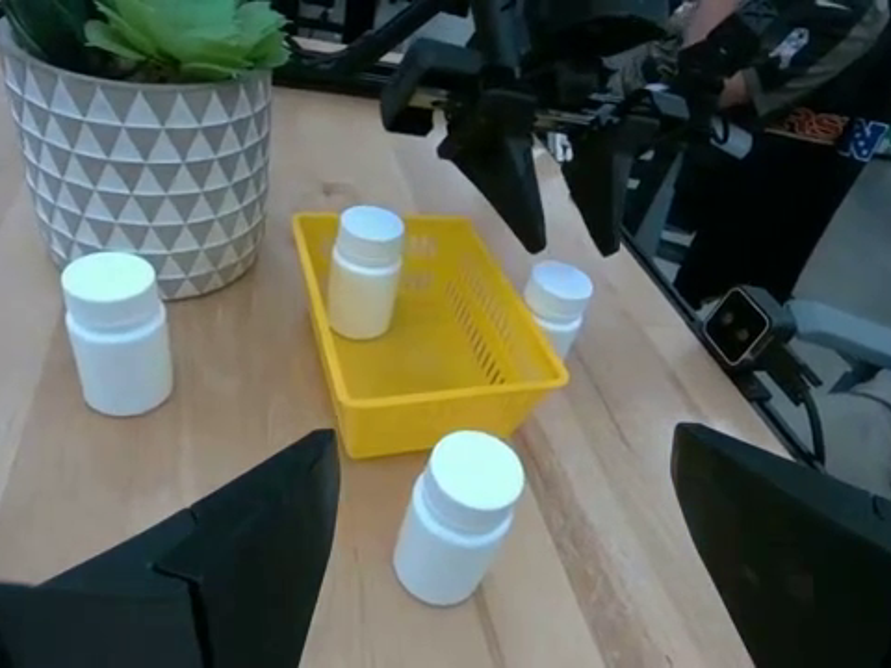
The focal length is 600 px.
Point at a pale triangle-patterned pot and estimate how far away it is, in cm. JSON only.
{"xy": [147, 154], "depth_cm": 29.3}
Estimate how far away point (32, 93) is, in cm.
27.8
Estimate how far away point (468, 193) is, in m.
0.551
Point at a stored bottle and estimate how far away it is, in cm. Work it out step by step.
Location: (370, 242)
Endpoints: (355, 339), (374, 207)
Apparent size = √((374 - 355)² + (339 - 207)²) = 133 px
True size ≈ 7.9 cm
Distance = focal length · true size / apparent size = 600 · 7.9 / 133 = 35.6 cm
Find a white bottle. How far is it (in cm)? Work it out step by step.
Location: (468, 488)
Endpoints: (413, 496), (502, 541)
Apparent size = √((502 - 413)² + (541 - 496)²) = 100 px
True size ≈ 3.8 cm
Distance = focal length · true size / apparent size = 600 · 3.8 / 100 = 22.8 cm
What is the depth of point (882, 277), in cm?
253.4
